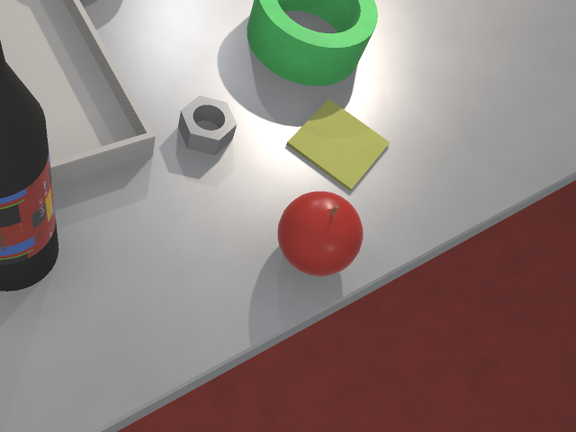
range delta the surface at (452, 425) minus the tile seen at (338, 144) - 77.2 centimetres.
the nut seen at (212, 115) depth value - 52.4 centimetres.
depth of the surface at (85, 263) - 44.5 centimetres.
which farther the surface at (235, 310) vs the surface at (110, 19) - The surface at (110, 19).
